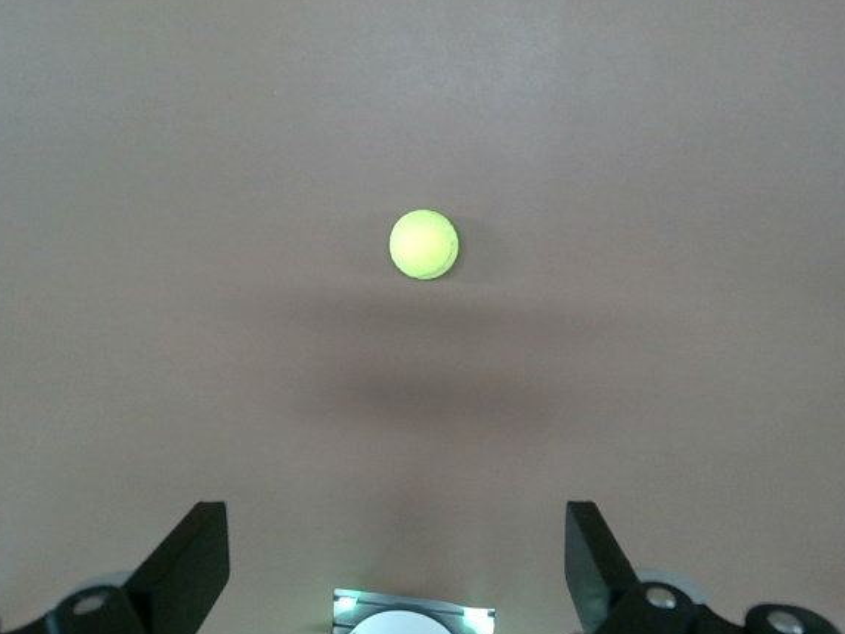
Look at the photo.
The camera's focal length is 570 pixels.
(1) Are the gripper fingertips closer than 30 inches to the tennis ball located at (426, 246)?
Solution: yes
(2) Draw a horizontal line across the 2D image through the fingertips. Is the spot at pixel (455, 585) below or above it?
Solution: below
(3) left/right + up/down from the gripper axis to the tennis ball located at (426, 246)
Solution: 0.1 inches to the right, 2.9 inches up
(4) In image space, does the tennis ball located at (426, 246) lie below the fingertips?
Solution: no
